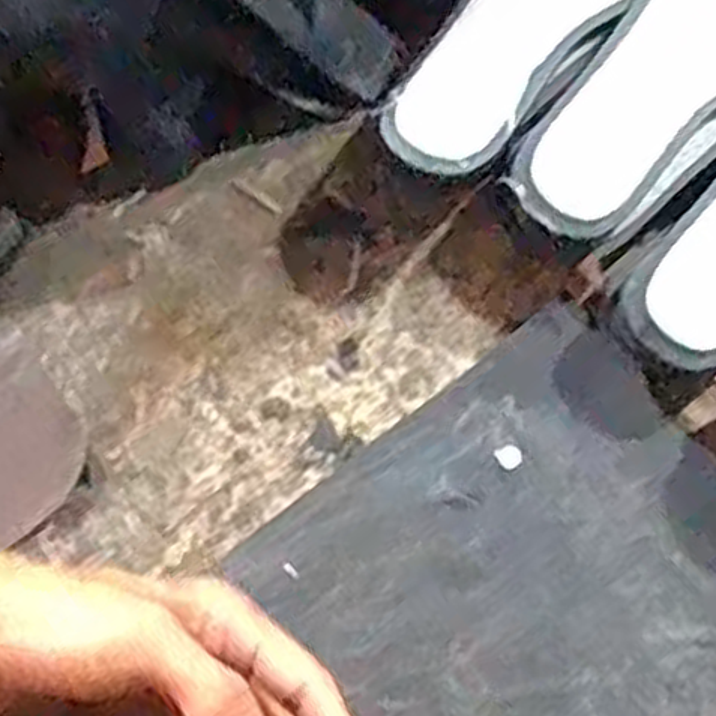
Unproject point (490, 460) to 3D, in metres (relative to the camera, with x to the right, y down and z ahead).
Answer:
(0.070, 0.054, 0.564)

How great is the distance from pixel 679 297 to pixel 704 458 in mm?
86

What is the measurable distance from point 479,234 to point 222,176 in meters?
0.156

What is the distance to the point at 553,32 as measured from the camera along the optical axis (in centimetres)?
58.5

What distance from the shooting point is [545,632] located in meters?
0.531

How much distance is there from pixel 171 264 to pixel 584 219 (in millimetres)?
233

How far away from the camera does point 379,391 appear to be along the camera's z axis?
0.594 m

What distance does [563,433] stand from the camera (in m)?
0.567

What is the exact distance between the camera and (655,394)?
568 millimetres

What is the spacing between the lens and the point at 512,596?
539 millimetres

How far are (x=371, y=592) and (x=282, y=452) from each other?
9.0 centimetres

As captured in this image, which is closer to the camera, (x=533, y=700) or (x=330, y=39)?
(x=533, y=700)

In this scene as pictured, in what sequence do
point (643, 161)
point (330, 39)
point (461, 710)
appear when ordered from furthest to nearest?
point (330, 39), point (643, 161), point (461, 710)

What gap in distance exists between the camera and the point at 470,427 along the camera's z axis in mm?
570

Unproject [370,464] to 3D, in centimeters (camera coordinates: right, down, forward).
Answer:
(0.7, 5.6, 56.8)

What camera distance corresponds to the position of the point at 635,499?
1.816ft

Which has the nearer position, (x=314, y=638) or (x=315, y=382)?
(x=314, y=638)

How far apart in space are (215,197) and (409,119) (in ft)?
0.426

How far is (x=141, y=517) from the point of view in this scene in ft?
1.859

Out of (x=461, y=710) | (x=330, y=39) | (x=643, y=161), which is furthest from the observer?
(x=330, y=39)

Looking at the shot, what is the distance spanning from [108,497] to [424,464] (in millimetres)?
166

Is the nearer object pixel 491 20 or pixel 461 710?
pixel 461 710

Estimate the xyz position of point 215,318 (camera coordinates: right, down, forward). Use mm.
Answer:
(-79, -22, 603)
